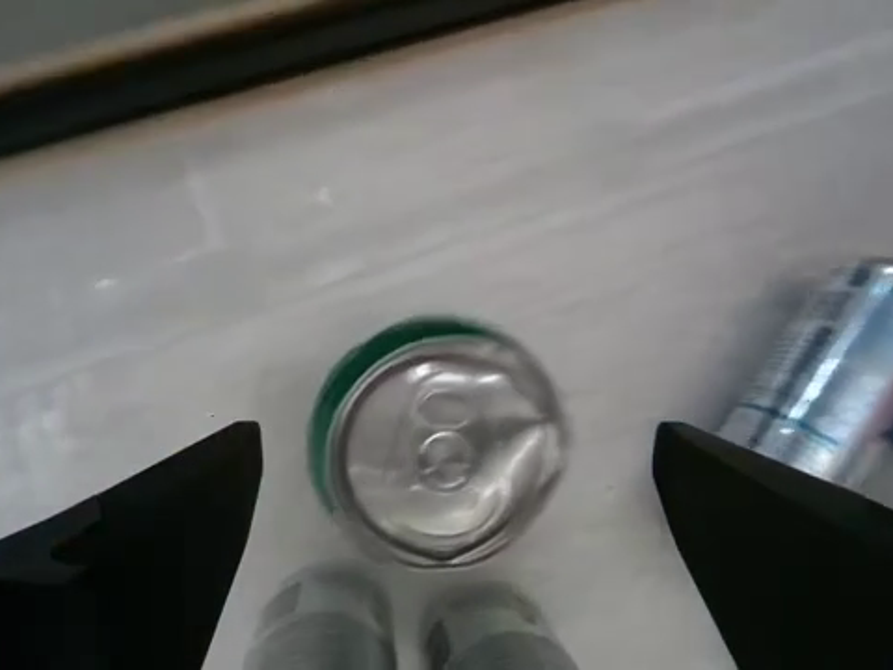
**Question:** Scanning this photo from bottom to top, which of the silver can at (x=862, y=352) or the green aluminium drink can at (x=412, y=484) do you reach last?
**Answer:** the silver can

**Question:** To widen the gap between the silver can at (x=862, y=352) and the green aluminium drink can at (x=412, y=484) by nudging only the green aluminium drink can at (x=412, y=484), which side of the green aluminium drink can at (x=412, y=484) do you touch, left or right, in the camera's view?
**Answer:** right

**Question:** A person stands across from the camera looking straight at it. To that person, is the green aluminium drink can at (x=412, y=484) on the left or right side of the silver can at (x=862, y=352)?
**Answer:** right

